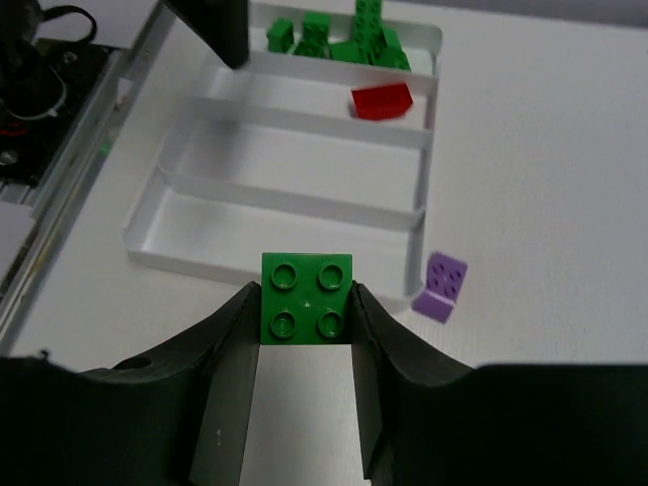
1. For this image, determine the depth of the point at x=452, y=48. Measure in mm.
Roughly 501 millimeters.
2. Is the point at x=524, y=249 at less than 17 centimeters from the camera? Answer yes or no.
No.
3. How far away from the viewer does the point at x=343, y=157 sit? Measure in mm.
Roughly 428 millimeters.
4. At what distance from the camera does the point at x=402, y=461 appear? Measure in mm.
Roughly 64 millimeters.
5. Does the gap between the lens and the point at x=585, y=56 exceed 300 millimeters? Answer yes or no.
Yes.
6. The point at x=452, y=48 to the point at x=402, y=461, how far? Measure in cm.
Roughly 54.6 centimeters.
